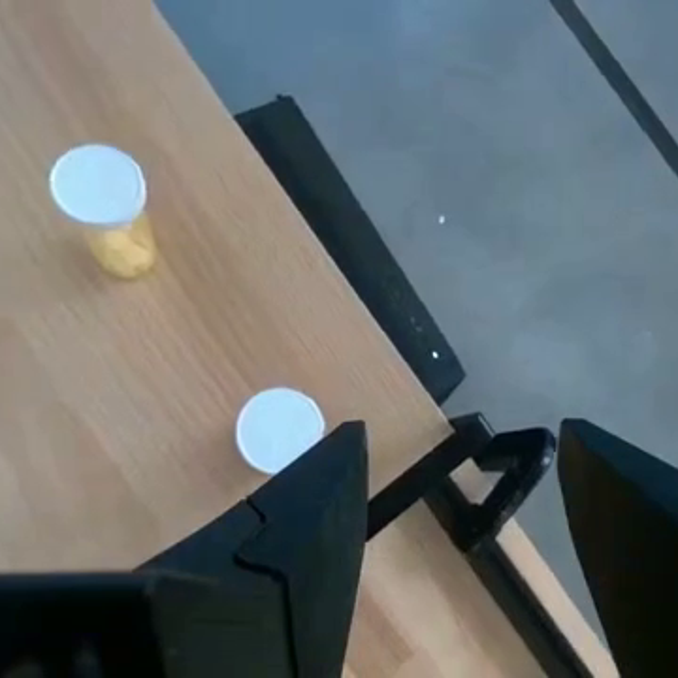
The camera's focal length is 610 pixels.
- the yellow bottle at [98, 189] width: 0.02 metres
